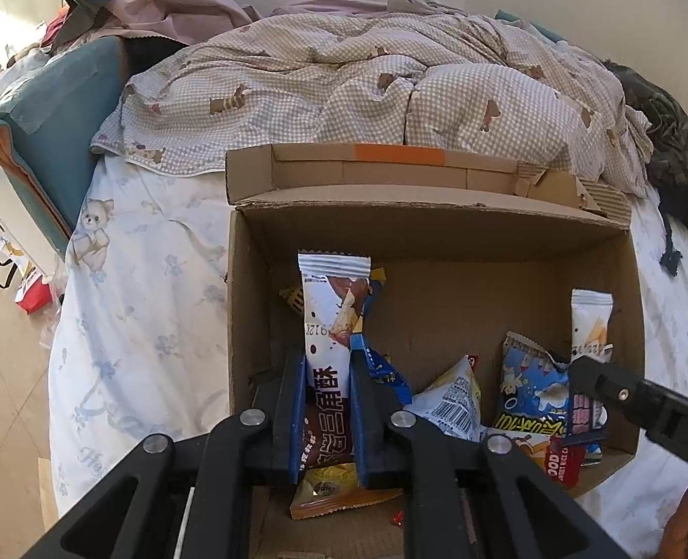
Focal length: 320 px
The estimated depth of the cardboard box at (x=424, y=235) from the camera is 188 mm.
Of the spot at (x=400, y=507) and the brown-and-white bar at (x=332, y=318), the one nearer the lens is the brown-and-white bar at (x=332, y=318).
Of the spot at (x=229, y=49) and the spot at (x=499, y=253), the more distant from the viewpoint is the spot at (x=229, y=49).
The camera is separated from the spot at (x=128, y=162) by 383 mm.
Comparing the spot at (x=541, y=274) and the spot at (x=363, y=167), the smaller distance from the camera belongs to the spot at (x=541, y=274).
